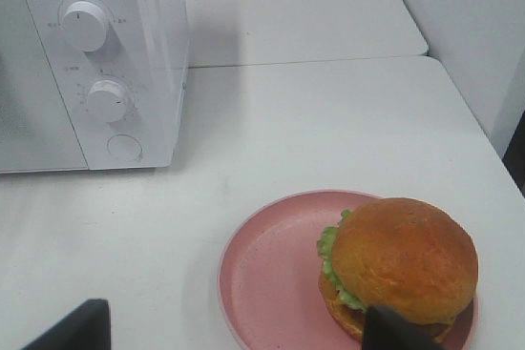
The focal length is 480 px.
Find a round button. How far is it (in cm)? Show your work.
Location: (84, 24)
Edge pixels: (61, 26), (108, 26)
Size in pixels = 108 − 61 = 47 px
Physical size ≈ 3.7 cm
Distance = focal length × physical size ÷ size in pixels = 480 × 3.7 ÷ 47 = 37.8 cm
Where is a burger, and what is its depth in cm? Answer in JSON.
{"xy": [396, 253], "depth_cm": 32.7}
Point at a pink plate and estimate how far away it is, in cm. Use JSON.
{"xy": [280, 319], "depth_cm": 39.6}
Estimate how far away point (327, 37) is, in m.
0.703
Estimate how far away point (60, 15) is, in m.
0.398
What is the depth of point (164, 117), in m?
0.477
